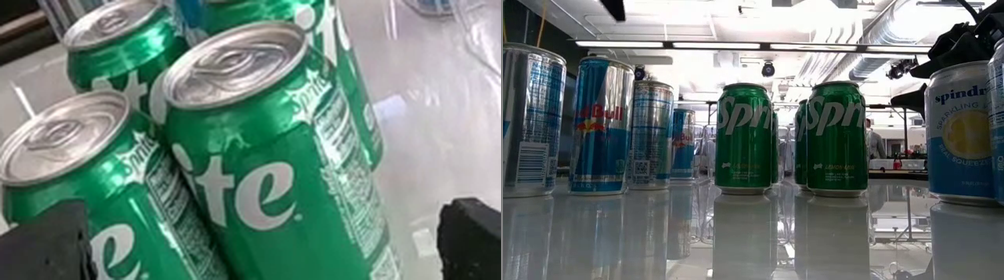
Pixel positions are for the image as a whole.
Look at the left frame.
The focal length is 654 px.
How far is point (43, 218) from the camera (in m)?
0.10
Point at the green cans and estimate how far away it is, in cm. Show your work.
Position in the image: (237, 192)
Opposite edges: (209, 224), (360, 150)
Size in the image = sqrt((360 - 209)^2 + (224 - 150)^2) = 168 px
True size ≈ 6.0 cm
Depth = focal length * true size / size in the image = 654 * 6.0 / 168 = 23.4 cm
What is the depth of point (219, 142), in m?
0.21
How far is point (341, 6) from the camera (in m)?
0.55
